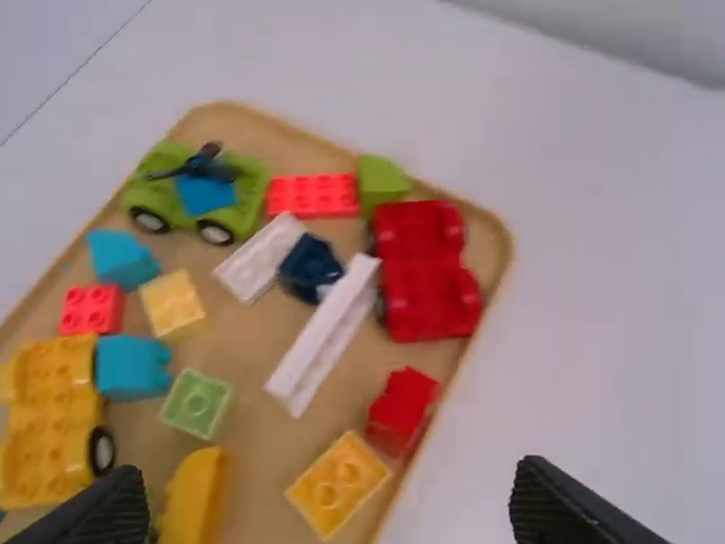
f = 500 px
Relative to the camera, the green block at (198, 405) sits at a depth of 28.7cm.
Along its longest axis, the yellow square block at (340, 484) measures 4.9cm.
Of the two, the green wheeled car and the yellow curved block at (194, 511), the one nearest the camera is the yellow curved block.
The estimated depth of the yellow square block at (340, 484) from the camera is 26.3cm.
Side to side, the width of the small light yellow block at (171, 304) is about 3.4cm.
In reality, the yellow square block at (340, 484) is 3.3cm wide.
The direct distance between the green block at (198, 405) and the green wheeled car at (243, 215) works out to 12.9cm.
